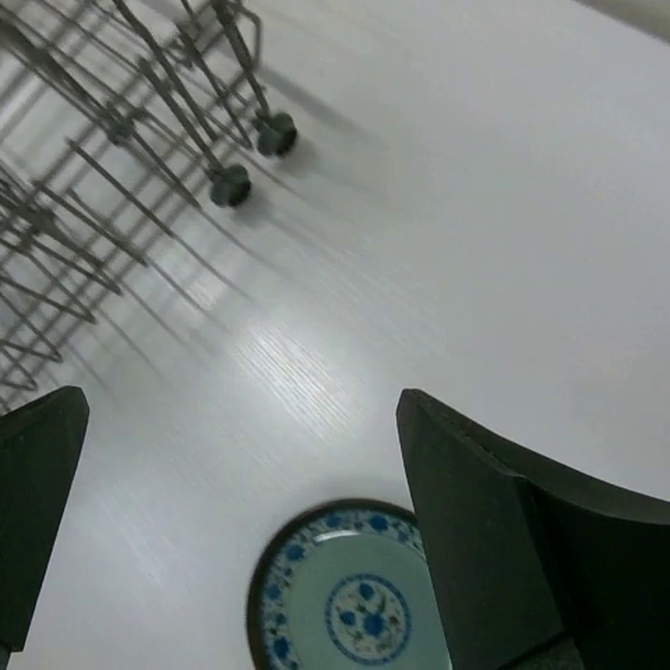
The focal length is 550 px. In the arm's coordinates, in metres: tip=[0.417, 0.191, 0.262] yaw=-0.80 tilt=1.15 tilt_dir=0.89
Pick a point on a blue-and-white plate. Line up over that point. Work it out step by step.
Blue-and-white plate: pixel (359, 593)
Where the gripper would land: (346, 449)
Error right in the picture ≈ 0.006 m
Error up in the picture ≈ -0.092 m
Picture right, in the arm's axes = (cos(yaw), sin(yaw)) = (cos(-0.80), sin(-0.80)) = (0.697, -0.717)
Picture up, in the arm's axes = (-sin(yaw), cos(yaw)) = (0.717, 0.697)
Move = error right × picture right + error up × picture up = 0.006 × (0.697, -0.717) + (-0.092) × (0.717, 0.697) = (-0.062, -0.068) m
Target = tip + move = (0.417, 0.191) + (-0.062, -0.068) = (0.355, 0.123) m
Length of the move = √((-0.062)² + (-0.068)²) = 0.092 m
Lined up before the move (within 0.02 m)? 0.092 ≥ 0.02, so no
